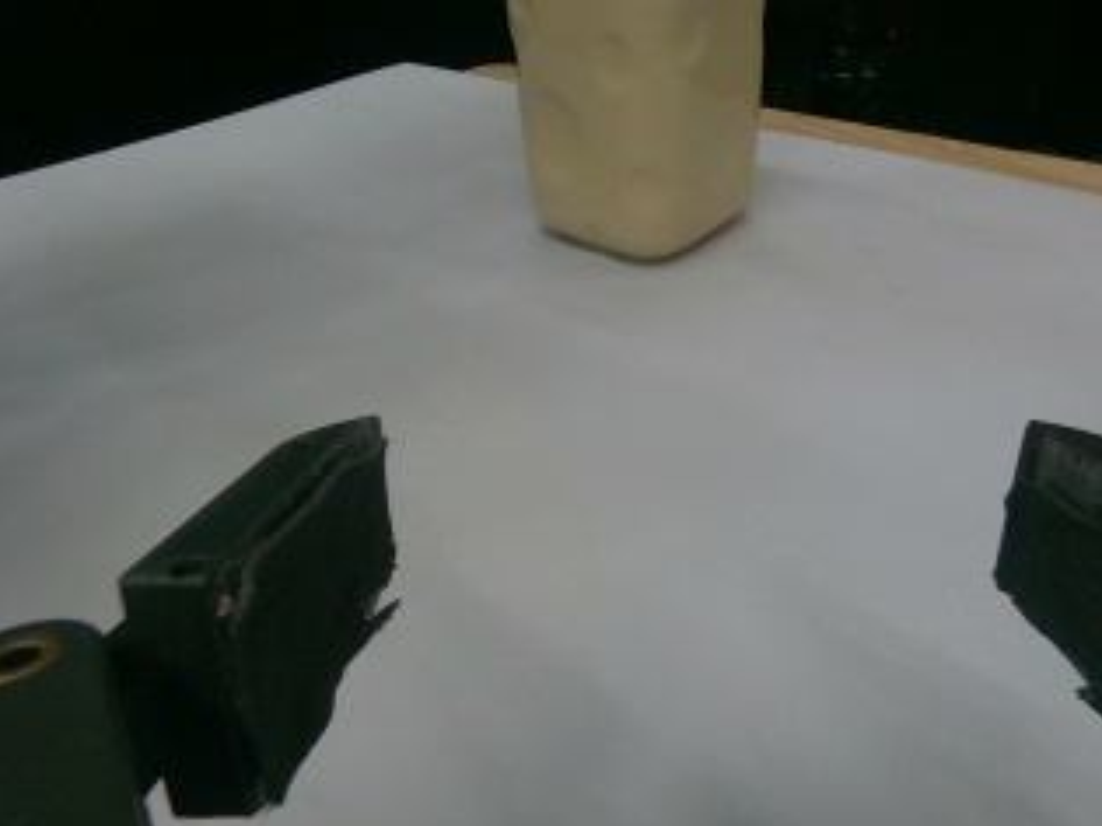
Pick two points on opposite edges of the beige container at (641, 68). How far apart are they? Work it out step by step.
Actual size ~ 9.8 cm
Edges: (526, 129), (757, 129)
Size in pixels = 757 - 526 = 231 px
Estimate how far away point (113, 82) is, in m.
0.658
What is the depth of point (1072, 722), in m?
0.157
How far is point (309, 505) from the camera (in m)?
0.074
